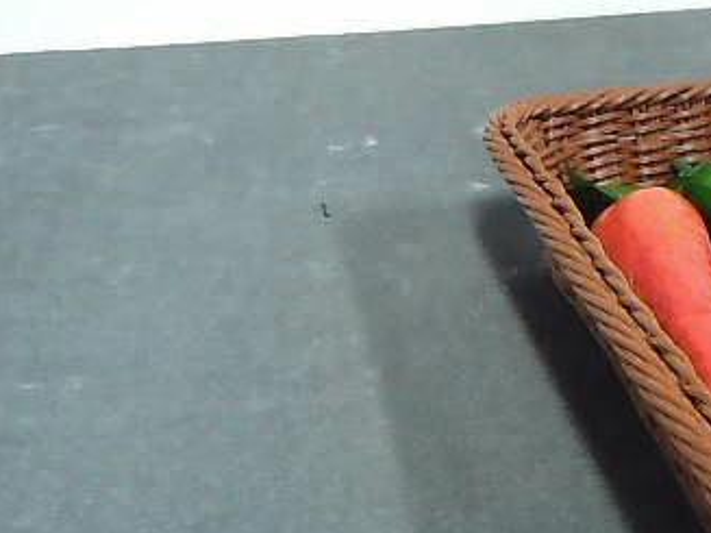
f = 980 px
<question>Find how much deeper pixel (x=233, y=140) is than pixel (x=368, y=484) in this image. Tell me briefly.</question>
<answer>Close to 26.4 centimeters.</answer>
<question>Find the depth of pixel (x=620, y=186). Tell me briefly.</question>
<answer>Estimated at 41.5 centimeters.</answer>
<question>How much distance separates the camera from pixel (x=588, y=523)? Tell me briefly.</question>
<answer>29.1 centimeters.</answer>
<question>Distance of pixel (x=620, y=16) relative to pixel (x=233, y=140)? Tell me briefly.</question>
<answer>approx 34.5 centimeters</answer>
